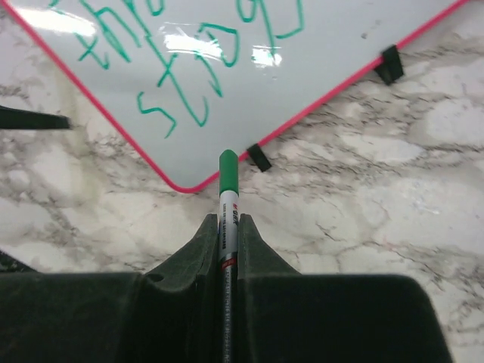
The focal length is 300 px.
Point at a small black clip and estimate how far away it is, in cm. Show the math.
Pixel: (390, 69)
Edges: (379, 74), (400, 58)
Apparent size = sqrt((400 - 379)^2 + (74 - 58)^2) = 26 px
Physical size: about 2.4 cm
Depth = focal length * physical size / apparent size = 300 * 2.4 / 26 = 27.7 cm
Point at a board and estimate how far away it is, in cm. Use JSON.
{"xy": [195, 79], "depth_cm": 27.5}
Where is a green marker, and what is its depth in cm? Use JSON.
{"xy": [229, 162], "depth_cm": 18.9}
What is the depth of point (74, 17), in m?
0.253
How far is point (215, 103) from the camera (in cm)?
28.4
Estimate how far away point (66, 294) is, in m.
0.037
